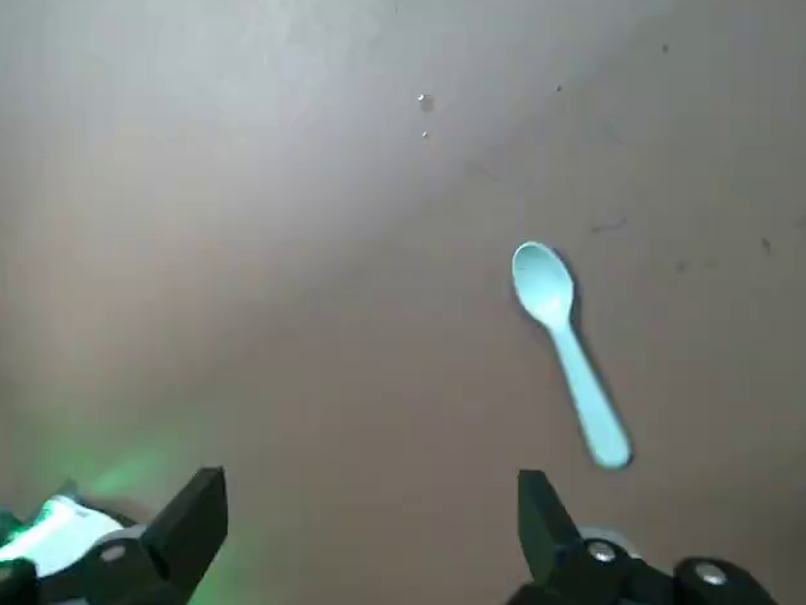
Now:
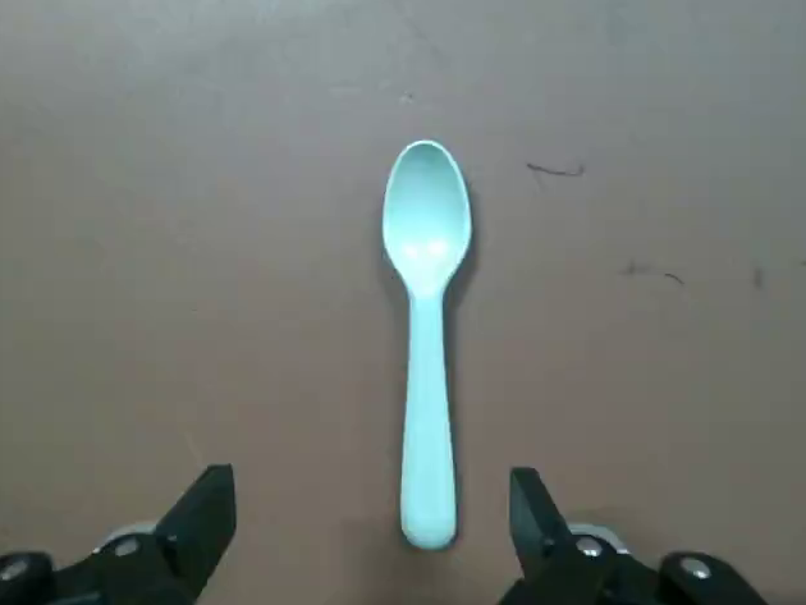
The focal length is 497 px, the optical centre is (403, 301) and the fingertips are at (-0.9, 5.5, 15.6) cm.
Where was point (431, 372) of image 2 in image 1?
[579, 369]
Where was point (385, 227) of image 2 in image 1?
[521, 297]
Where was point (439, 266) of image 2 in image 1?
[561, 308]
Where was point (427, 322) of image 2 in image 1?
[567, 342]
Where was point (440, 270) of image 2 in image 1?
[563, 310]
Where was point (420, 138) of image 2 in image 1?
[522, 242]
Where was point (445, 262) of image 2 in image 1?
[564, 305]
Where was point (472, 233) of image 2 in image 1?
[573, 279]
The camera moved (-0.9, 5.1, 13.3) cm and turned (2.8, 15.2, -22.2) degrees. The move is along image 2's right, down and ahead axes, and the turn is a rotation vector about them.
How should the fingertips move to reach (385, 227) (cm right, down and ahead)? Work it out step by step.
In image 1: (521, 297)
Lens distortion: small
With the camera's turn undone = (521, 297) rotated by (-2.8, -15.2, 22.2) degrees = (379, 340)
Parallax in y = 340 - 227 = 113 px
Pixels from centre = 340 - 301 = 39 px
Depth = (focal length × move down - pixels from centre × move ahead) / parallax = (497 × 5.1 - 39 × 13.3) / 113 = (2534.7 - 518.7) / 113 = 2016 / 113 = 17.8 cm
Right of the camera = (x - centre x) × depth / focal length = (385 - 403) × 17.8 / 497 = -0.6 cm
Down from the camera = (y - centre y) × depth / focal length = (227 - 301) × 17.8 / 497 = -2.7 cm
Offset = (right, down, depth) - fingertips = (-0.6, -2.7, 17.8) - (-0.9, 5.5, 15.6) = (0.3, -8.2, 2.2) cm
Would the fingertips close on that exact spot? no
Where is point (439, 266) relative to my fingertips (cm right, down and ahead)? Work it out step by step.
In image 1: (561, 308)
Lens distortion: small
With the camera's turn undone = (561, 308) rotated by (-2.8, -15.2, 22.2) degrees = (409, 363)
Parallax in y = 363 - 266 = 97 px
Pixels from centre = 363 - 301 = 62 px
Depth = (focal length × move down - pixels from centre × move ahead) / parallax = (497 × 5.1 - 62 × 13.3) / 97 = (2534.7 - 824.6) / 97 = 1710.1 / 97 = 17.6 cm
Right of the camera = (x - centre x) × depth / focal length = (439 - 403) × 17.6 / 497 = 1.3 cm
Down from the camera = (y - centre y) × depth / focal length = (266 - 301) × 17.6 / 497 = -1.2 cm
Offset = (right, down, depth) - fingertips = (1.3, -1.2, 17.6) - (-0.9, 5.5, 15.6) = (2.2, -6.7, 2.0) cm
Would the fingertips close on that exact spot? no
